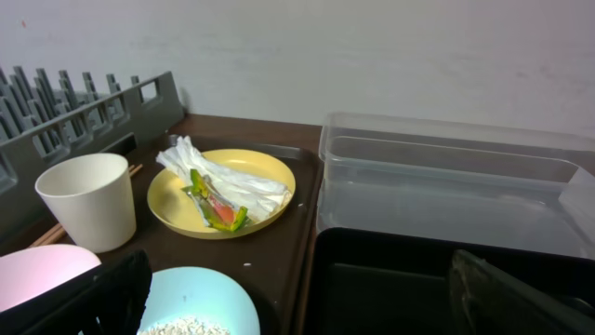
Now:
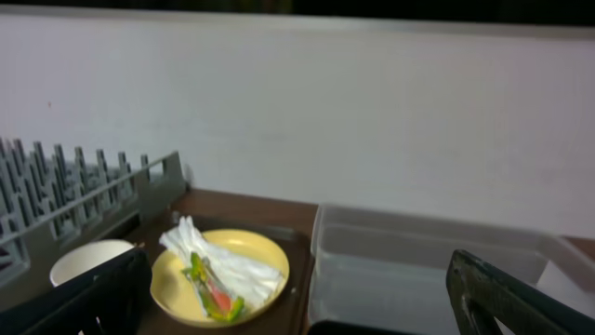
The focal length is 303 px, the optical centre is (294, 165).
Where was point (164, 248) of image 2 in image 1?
[162, 167]
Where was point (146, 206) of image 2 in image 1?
[141, 128]
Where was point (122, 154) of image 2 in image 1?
[110, 75]
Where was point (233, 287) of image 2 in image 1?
[236, 200]
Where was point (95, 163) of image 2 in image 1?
[83, 89]
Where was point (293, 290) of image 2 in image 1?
[300, 205]
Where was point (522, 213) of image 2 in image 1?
[546, 128]
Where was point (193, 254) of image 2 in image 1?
[193, 171]
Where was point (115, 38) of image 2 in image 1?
out of view
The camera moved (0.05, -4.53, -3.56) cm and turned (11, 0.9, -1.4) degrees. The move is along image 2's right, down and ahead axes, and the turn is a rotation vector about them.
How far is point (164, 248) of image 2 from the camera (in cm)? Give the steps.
In image 1: (162, 167)
Lens distortion: small
With the camera's turn undone = (162, 167) rotated by (-11, -0.9, 1.4) degrees = (153, 223)
Parallax in y = 223 - 248 = -25 px
Pixels from centre = 223 - 165 = 58 px
Depth = (focal length * move down - pixels from centre * move ahead) / parallax = (303 * (-4.53) - 58 * (-3.56)) / (-25) = (-1372.59 - (-206.48)) / (-25) = -1166.11 / (-25) = 46.6 cm
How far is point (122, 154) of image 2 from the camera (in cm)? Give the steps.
In image 1: (110, 75)
Lens distortion: small
With the camera's turn undone = (110, 75) rotated by (-11, -0.9, 1.4) degrees = (112, 131)
Parallax in y = 131 - 154 = -23 px
Pixels from centre = 131 - 165 = -34 px
Depth = (focal length * move down - pixels from centre * move ahead) / parallax = (303 * (-4.53) - (-34) * (-3.56)) / (-23) = (-1372.59 - 121.04) / (-23) = -1493.63 / (-23) = 64.9 cm
